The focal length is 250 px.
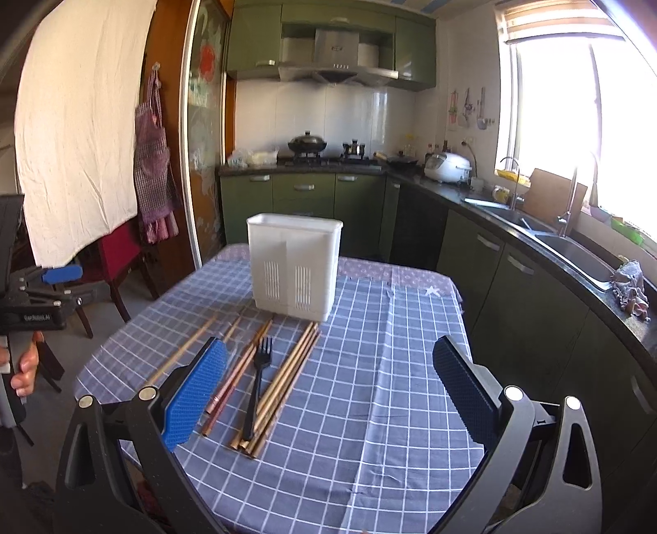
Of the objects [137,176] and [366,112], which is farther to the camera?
[366,112]

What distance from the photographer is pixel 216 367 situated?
0.10 metres

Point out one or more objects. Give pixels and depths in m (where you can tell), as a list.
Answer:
- fork (257, 388): 0.300 m
- sink (575, 251)

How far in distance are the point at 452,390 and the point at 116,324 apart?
6.270 feet

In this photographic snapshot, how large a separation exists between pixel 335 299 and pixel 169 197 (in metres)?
1.22

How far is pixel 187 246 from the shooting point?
1353mm

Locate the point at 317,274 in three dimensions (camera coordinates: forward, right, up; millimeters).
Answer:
(370, -13, -5)

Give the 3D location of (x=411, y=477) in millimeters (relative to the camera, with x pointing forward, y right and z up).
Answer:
(195, 93, -225)

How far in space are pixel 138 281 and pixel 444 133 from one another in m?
2.86

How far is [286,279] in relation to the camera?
0.39 meters

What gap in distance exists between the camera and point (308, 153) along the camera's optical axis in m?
1.89

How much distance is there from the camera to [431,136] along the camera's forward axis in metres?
1.86

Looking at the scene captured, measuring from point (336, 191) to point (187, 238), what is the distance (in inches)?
44.19

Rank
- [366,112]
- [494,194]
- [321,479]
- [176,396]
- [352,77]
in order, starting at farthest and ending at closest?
[366,112], [352,77], [494,194], [321,479], [176,396]

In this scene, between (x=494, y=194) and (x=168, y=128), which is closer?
(x=168, y=128)

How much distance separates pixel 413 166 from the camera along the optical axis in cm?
193.6

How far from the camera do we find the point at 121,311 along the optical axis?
1091 millimetres

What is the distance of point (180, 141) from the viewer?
1.03 metres
